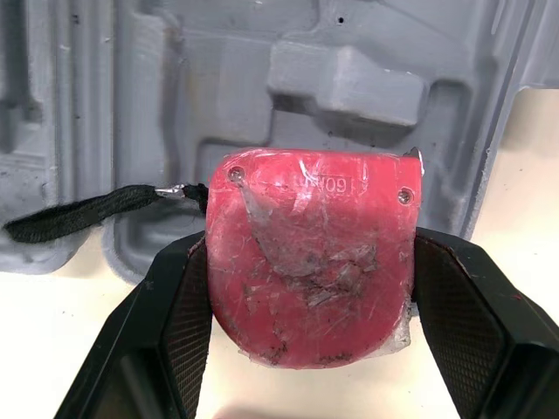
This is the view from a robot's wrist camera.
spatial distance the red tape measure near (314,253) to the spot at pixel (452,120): 0.068 metres
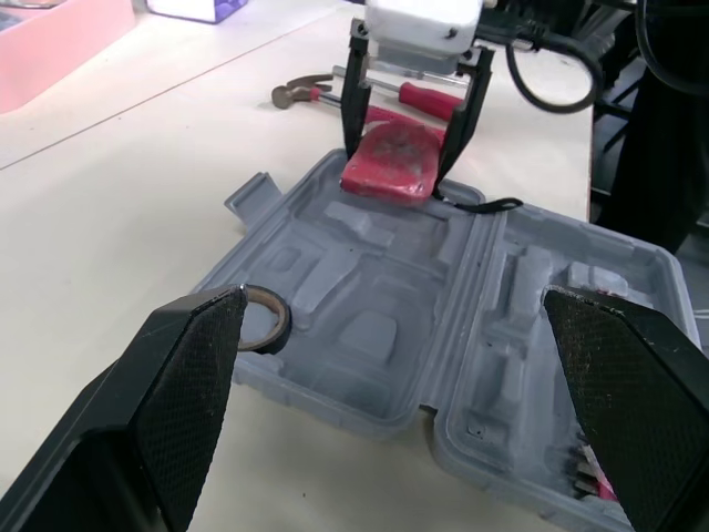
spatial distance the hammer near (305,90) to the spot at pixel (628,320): 0.405 metres
